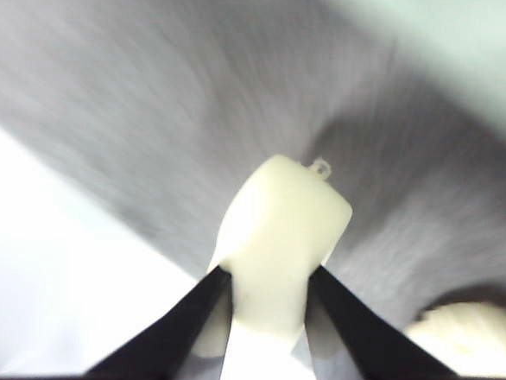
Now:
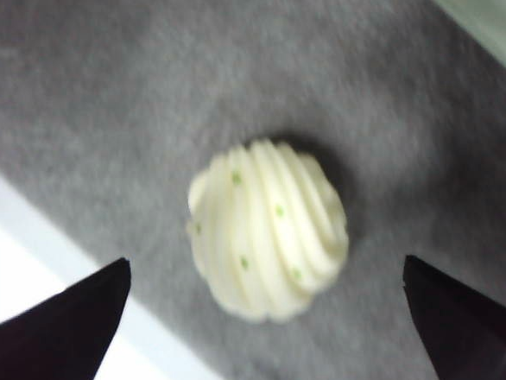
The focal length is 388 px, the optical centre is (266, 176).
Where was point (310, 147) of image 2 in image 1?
[500, 301]
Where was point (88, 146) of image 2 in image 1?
hidden
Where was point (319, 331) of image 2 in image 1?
out of view
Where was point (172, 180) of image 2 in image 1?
hidden
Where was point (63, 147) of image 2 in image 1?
hidden
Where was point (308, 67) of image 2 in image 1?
[498, 240]
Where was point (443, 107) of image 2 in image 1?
out of view
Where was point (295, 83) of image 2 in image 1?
[485, 251]
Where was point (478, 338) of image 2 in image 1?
on the gripper
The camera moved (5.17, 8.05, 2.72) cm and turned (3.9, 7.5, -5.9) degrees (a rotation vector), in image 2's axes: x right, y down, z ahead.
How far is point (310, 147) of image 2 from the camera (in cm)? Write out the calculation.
Same point in image 1: (500, 301)
Lens distortion: small
Corrected for the turn = (500, 301) rotated by (-3.9, -7.5, 5.9) degrees = (426, 342)
Disparity in y = 342 - 147 = 195 px
Pixels from centre = 342 - 176 = 166 px
Depth = (focal length * move down - pixels from centre * move ahead) / disparity = (388 * 8.05 - 166 * 2.72) / 195 = (3123.4 - 451.52) / 195 = 2671.88 / 195 = 13.7 cm
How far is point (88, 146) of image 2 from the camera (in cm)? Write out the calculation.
Same point in image 1: hidden, so can't triangulate
Depth ≈ 15.3 cm
